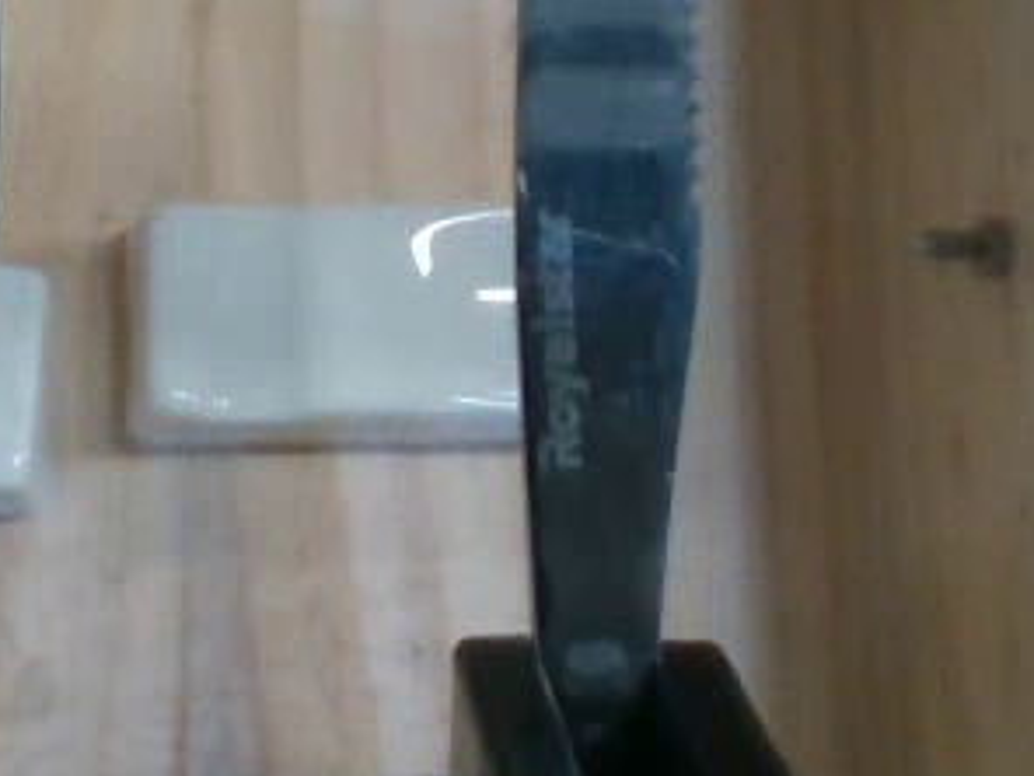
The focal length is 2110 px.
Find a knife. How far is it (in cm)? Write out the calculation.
Location: (609, 57)
Edges: (518, 153), (693, 153)
Span in pixels = 693 - 518 = 175 px
True span ~ 1.4 cm
Distance = focal length * true span / span in pixels = 2110 * 1.4 / 175 = 16.9 cm
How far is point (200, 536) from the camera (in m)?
0.302
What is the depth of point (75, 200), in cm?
31.1
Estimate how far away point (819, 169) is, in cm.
32.0
